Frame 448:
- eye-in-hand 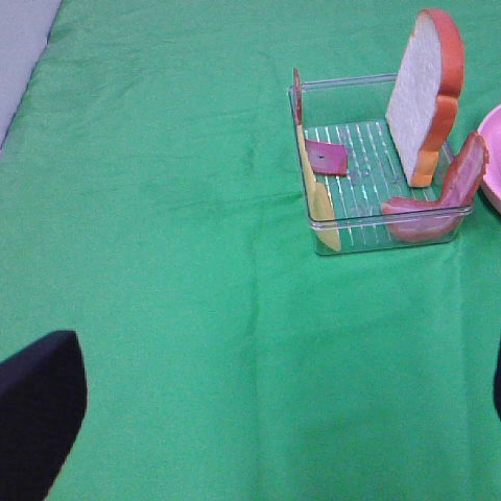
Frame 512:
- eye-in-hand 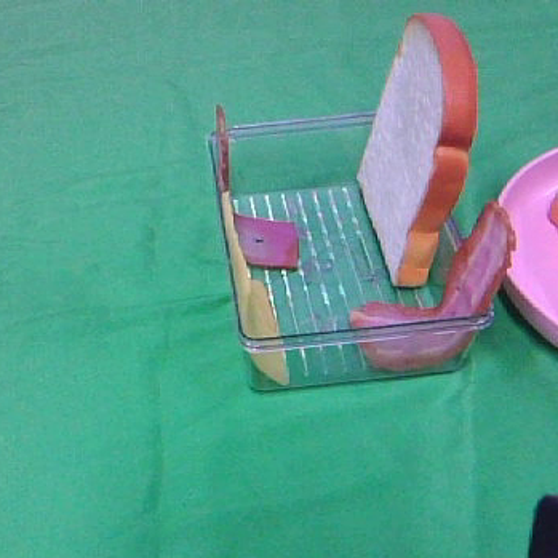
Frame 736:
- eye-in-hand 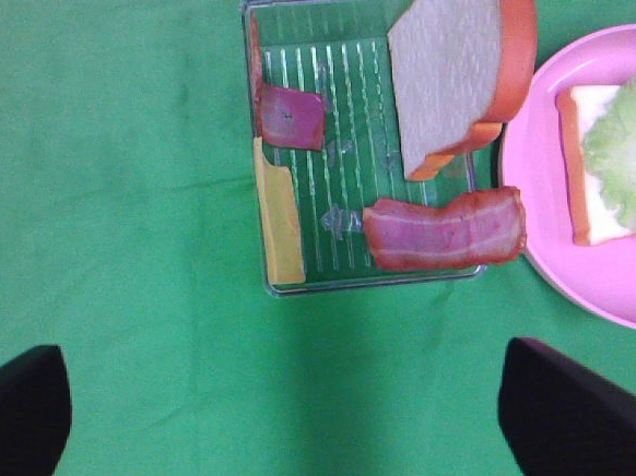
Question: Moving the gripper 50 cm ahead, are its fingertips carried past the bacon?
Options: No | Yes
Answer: Yes

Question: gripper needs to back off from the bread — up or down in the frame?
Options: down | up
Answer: down

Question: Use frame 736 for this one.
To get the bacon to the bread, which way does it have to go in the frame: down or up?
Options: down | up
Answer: up

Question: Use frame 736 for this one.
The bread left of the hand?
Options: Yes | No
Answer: No

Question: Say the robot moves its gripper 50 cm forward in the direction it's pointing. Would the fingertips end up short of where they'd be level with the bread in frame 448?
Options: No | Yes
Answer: No

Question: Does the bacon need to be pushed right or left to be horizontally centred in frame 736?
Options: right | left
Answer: left

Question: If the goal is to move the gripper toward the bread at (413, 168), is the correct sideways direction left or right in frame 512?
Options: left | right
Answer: right

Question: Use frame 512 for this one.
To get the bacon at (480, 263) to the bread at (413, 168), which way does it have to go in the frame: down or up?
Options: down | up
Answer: up

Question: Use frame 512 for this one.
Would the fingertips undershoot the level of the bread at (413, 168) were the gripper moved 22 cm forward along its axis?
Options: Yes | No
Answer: Yes

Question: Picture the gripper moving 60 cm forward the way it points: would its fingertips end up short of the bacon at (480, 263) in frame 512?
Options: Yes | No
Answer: No

